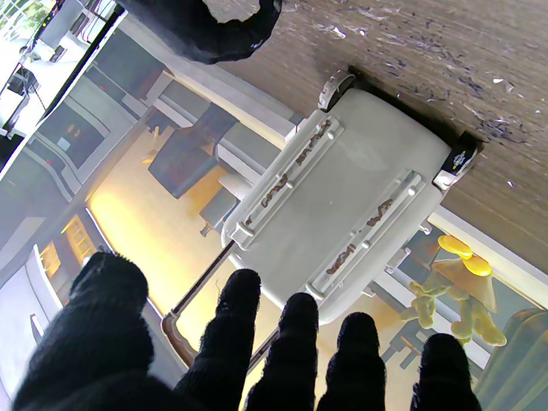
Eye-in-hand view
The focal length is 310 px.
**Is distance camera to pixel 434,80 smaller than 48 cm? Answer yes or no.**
Yes

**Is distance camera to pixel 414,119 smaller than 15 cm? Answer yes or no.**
No

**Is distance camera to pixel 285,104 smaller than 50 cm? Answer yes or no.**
No

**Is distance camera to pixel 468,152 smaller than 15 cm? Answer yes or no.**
No

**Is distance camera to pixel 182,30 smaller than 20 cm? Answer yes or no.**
No

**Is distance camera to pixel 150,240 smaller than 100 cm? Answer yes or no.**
Yes

